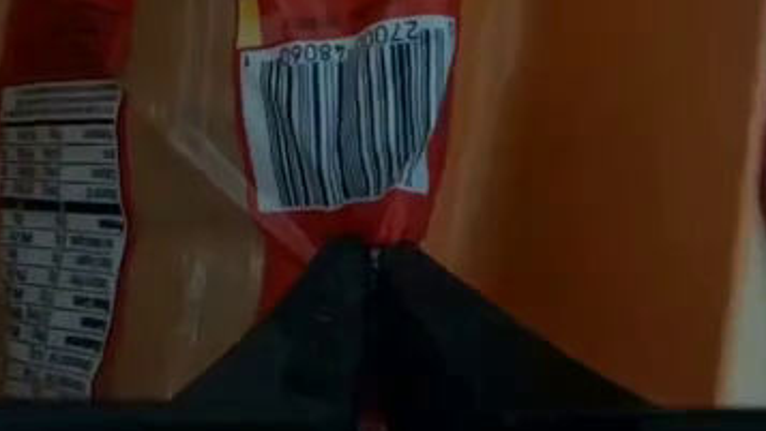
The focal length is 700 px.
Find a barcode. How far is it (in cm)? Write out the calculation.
Position in the image: (340, 93)
Opposite edges: (248, 134), (442, 100)
Apparent span = √((442 − 248)² + (134 − 100)²) = 197 px
Physical span ≈ 3.1 cm
Distance = focal length × physical span / apparent span = 700 × 3.1 / 197 = 11.0 cm
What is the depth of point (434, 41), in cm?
10.8
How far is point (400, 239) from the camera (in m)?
0.104
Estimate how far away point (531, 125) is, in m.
0.182
